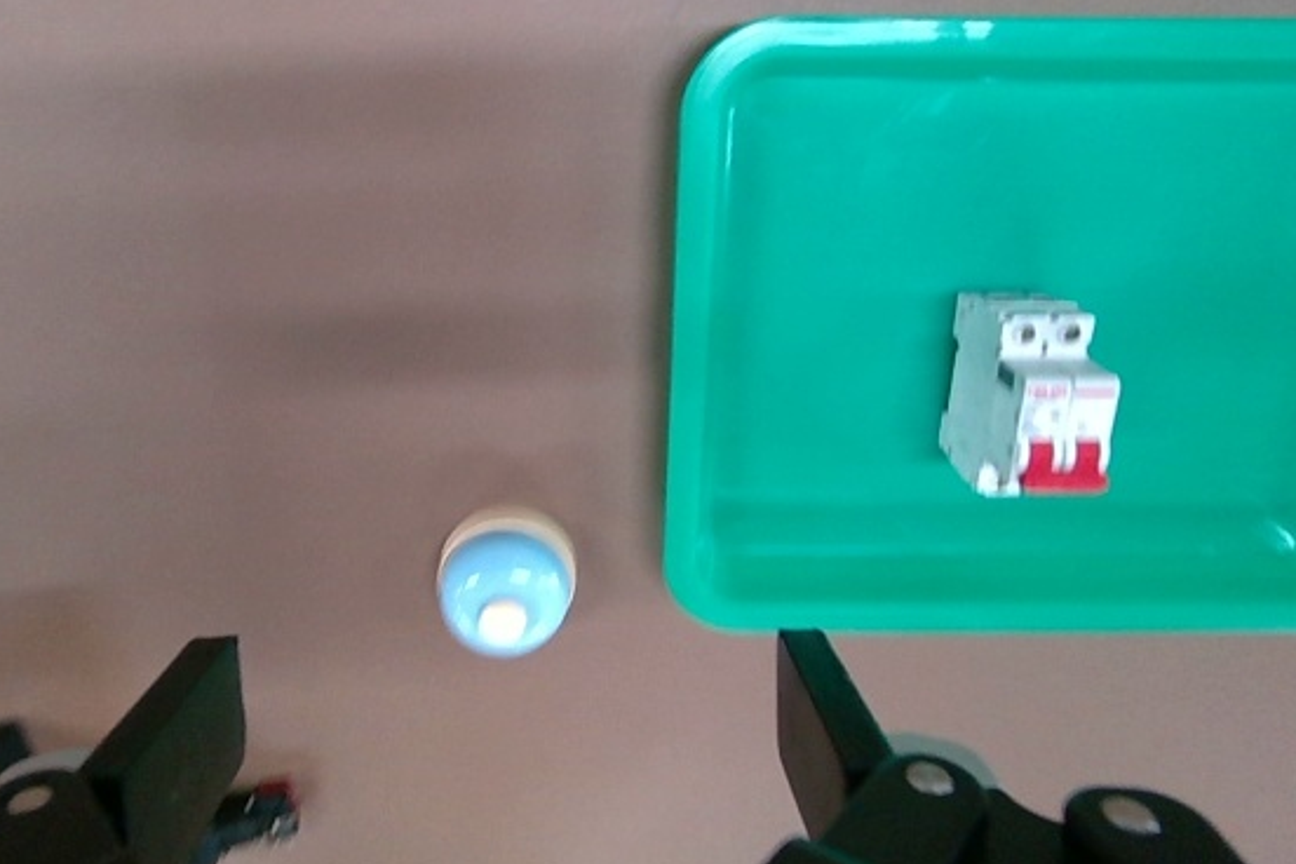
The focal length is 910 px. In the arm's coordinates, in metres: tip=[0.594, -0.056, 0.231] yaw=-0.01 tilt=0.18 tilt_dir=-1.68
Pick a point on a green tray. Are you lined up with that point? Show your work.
Green tray: at (822, 224)
Going straight down, the gripper lands at: (547, 295)
Error right in the image ≈ 0.116 m
Error up in the image ≈ 0.030 m
Image right, in the arm's axes = (cos(yaw), sin(yaw)) = (cos(-0.01), sin(-0.01)) = (1.000, -0.010)
Image up, in the arm's axes = (-sin(yaw), cos(yaw)) = (0.010, 1.000)
Move = error right · image right + error up · image up = 0.116 · (1.000, -0.010) + 0.030 · (0.010, 1.000) = (0.116, 0.029) m
Target = tip + move = (0.594, -0.056) + (0.116, 0.029) = (0.710, -0.027) m
Distance to move = √(0.116² + 0.029²) = 0.120 m
Lined up (within 0.02 m)? 0.120 ≥ 0.02, so no
